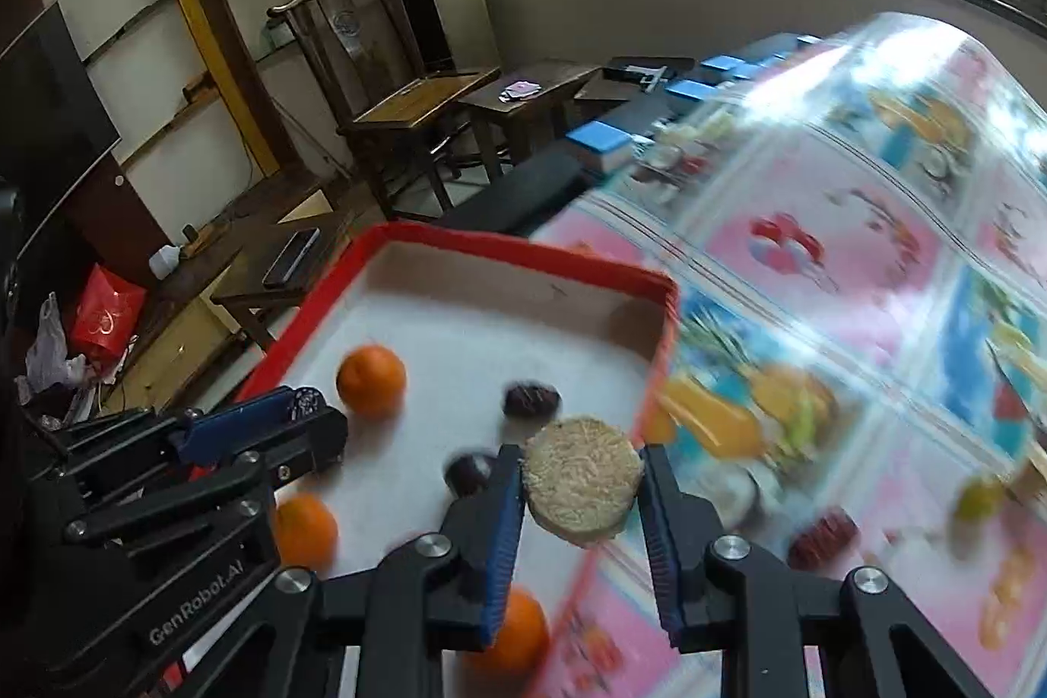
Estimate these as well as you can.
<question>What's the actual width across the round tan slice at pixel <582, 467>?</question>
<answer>Approximately 2.7 cm.</answer>
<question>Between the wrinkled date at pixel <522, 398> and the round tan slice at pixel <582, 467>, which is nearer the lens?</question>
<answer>The round tan slice.</answer>
